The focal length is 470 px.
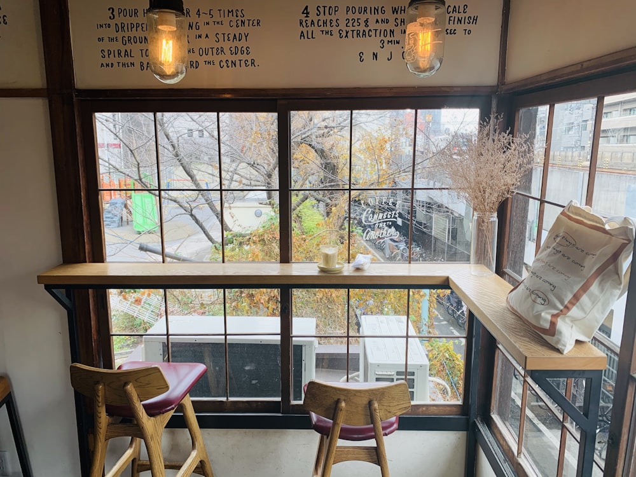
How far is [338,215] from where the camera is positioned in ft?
7.91

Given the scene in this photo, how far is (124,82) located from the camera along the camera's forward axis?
228 centimetres

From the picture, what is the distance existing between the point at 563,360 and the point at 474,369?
1129 mm

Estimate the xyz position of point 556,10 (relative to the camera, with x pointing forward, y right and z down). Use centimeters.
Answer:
(175, 89, -85)

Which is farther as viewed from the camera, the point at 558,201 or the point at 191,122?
the point at 191,122

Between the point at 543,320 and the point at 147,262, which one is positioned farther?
the point at 147,262

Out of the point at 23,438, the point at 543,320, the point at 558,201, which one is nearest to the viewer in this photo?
the point at 543,320

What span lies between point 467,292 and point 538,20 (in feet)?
3.72

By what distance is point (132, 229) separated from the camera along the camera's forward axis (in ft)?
8.13

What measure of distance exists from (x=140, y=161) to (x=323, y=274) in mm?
1108

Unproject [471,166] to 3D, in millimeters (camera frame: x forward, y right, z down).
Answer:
(2070, 677, -315)

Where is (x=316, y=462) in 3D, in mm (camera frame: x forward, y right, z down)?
(1978, -7, 944)

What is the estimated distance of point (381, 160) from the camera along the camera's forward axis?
7.73 ft

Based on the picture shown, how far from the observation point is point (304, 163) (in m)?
2.37

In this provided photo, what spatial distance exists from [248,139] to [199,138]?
25 cm

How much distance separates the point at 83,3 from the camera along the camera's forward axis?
2.21 meters

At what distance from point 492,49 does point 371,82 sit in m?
0.58

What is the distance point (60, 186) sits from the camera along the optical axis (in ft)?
7.70

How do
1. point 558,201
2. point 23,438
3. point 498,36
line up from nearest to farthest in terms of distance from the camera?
point 558,201 < point 498,36 < point 23,438

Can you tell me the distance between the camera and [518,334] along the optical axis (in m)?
1.44

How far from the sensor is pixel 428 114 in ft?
7.56

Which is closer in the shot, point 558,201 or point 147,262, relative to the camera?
point 558,201

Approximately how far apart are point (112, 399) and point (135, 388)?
0.36 ft
